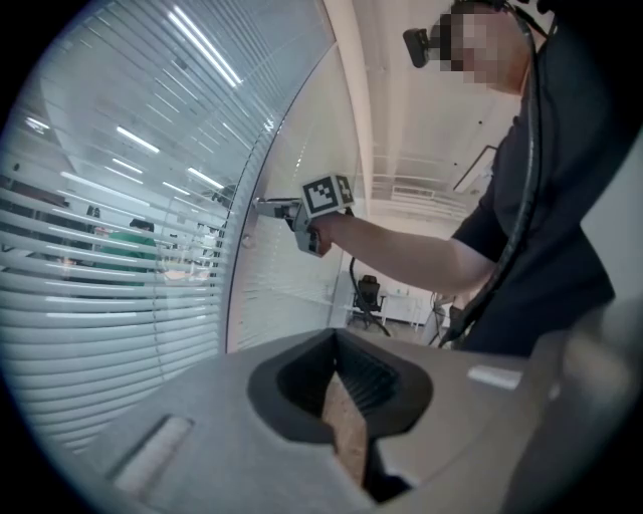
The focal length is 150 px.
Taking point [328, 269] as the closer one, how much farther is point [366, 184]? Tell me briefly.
I'd say 110 cm.
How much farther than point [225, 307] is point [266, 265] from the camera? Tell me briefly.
Close to 12 cm.
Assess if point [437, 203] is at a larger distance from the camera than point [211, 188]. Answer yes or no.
Yes
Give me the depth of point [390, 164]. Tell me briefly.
The depth is 257 cm.
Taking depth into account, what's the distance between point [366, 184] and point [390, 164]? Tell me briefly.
105 cm
